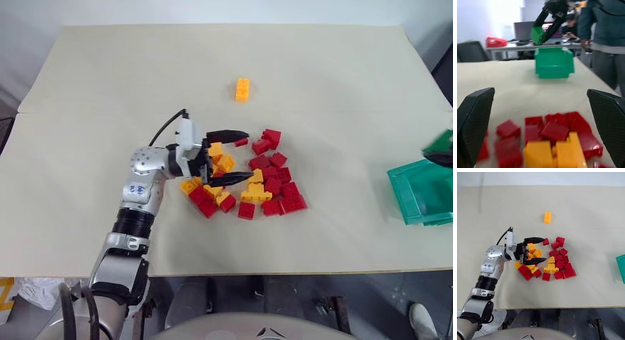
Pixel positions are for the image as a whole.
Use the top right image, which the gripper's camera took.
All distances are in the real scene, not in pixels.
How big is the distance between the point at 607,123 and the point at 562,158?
0.108 m

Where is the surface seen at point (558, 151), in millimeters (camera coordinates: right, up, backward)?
(21, -83, -172)

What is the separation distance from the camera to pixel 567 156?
0.545ft

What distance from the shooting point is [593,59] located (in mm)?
978

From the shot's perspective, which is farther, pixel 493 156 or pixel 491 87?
pixel 493 156

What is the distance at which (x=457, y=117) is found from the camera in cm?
5.8

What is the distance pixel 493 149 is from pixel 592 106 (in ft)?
0.600

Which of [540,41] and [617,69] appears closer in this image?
[540,41]

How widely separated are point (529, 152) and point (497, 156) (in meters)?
0.050

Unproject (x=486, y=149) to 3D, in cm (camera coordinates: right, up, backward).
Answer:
(-8.2, -10.0, -20.1)

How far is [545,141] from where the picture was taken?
7.89 inches

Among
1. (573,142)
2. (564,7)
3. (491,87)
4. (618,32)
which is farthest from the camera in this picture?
(618,32)

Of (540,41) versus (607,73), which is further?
(607,73)

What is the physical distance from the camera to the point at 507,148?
0.196m

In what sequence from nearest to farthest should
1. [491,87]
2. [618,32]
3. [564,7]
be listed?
[491,87]
[564,7]
[618,32]

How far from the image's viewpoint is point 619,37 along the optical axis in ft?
2.884

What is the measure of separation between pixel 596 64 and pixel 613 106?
962 millimetres

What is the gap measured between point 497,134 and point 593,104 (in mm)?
197

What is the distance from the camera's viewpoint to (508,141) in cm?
21.0

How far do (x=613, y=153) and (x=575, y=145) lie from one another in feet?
0.380

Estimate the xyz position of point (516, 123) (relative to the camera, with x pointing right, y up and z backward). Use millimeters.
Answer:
(-48, -79, -270)

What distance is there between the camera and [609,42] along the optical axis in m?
0.916

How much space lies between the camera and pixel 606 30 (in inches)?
35.70
